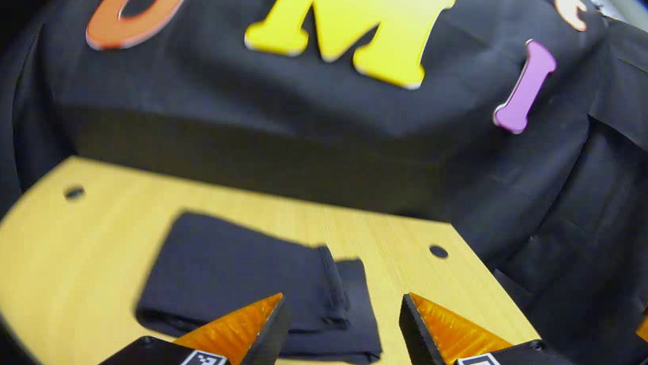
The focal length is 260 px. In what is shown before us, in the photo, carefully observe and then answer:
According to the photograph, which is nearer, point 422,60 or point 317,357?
point 317,357

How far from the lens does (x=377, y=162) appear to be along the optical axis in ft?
1.774

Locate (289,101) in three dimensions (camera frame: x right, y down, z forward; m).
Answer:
(-0.067, -0.172, 0.453)

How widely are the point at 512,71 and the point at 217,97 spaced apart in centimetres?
63.7

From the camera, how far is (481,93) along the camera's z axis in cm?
45.7

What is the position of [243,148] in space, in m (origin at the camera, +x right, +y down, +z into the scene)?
(-0.164, -0.078, 0.500)

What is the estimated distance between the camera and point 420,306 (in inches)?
4.29

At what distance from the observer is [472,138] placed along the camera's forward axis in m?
0.519

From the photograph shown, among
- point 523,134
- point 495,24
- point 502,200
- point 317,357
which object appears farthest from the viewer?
point 502,200

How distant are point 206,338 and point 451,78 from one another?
575mm

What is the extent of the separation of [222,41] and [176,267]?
44.0 cm

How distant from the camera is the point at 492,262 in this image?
0.762 meters

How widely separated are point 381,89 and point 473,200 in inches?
17.74

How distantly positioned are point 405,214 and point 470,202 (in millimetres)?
205

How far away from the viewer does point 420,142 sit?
51.8 centimetres

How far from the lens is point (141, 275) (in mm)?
281

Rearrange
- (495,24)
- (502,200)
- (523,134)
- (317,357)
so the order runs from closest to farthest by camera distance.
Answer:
(317,357) → (495,24) → (523,134) → (502,200)

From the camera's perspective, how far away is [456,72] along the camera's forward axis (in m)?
0.435

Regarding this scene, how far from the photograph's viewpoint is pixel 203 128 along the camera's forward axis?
1.518ft

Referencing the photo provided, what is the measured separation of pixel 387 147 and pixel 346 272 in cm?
29.8

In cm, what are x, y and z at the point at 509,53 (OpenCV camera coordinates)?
(40.4, -34.7, 39.6)

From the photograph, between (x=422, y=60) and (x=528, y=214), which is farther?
(x=528, y=214)

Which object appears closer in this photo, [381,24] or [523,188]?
[381,24]
